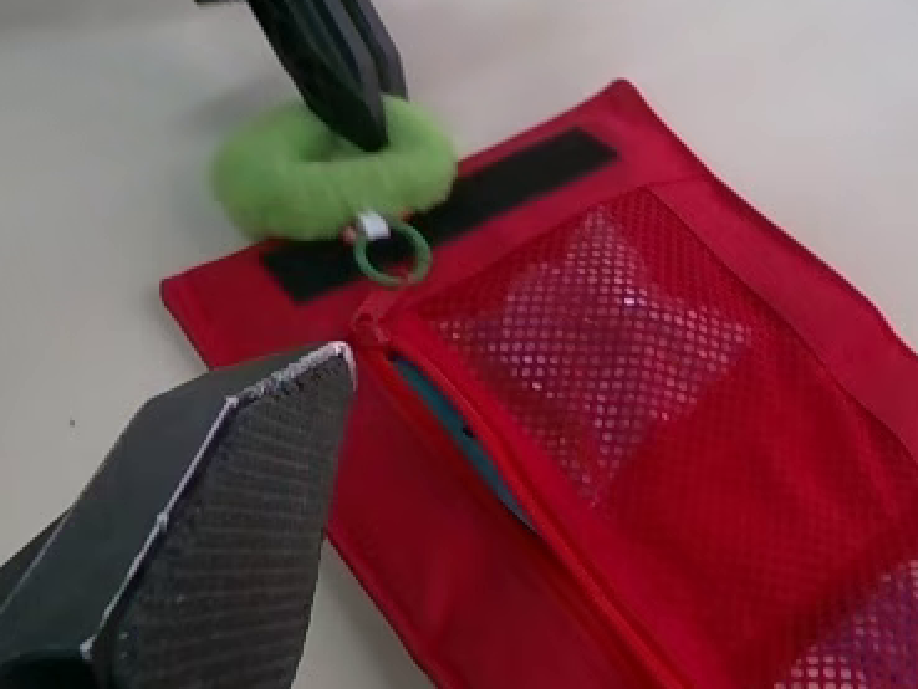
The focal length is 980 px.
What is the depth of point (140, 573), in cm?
6.1
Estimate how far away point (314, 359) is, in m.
0.095
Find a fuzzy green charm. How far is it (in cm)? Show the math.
Position in the image: (287, 177)
Edges: (212, 176), (455, 163)
Apparent size = √((455 − 212)² + (176 − 163)²) = 243 px
True size ≈ 7.7 cm
Distance from the camera = focal length × true size / apparent size = 980 × 7.7 / 243 = 31.1 cm
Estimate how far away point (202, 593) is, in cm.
6.7
